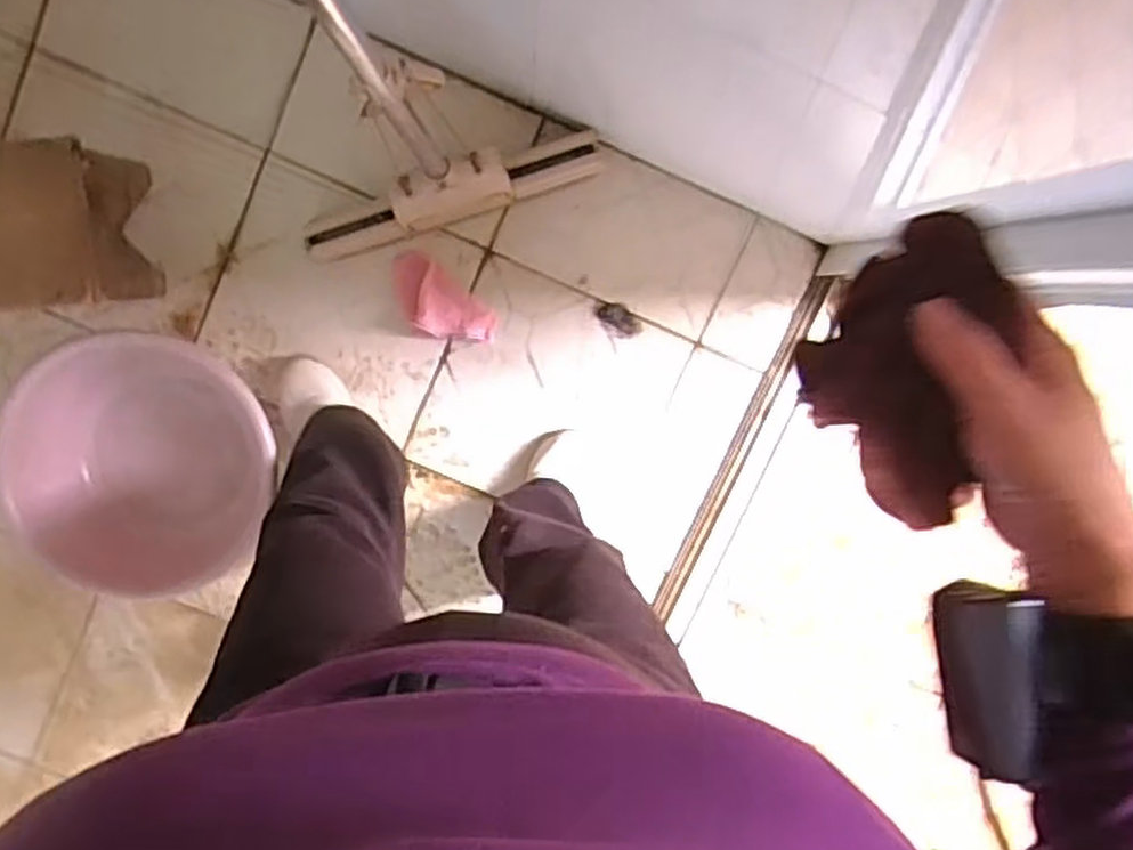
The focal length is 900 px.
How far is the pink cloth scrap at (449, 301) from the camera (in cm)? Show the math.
Opposite edges: (396, 257), (490, 341)
True size ≈ 16.2 cm
Apparent size = √((490 - 396)² + (341 - 257)²) = 126 px
Depth = focal length · true size / apparent size = 900 · 16.2 / 126 = 115.7 cm
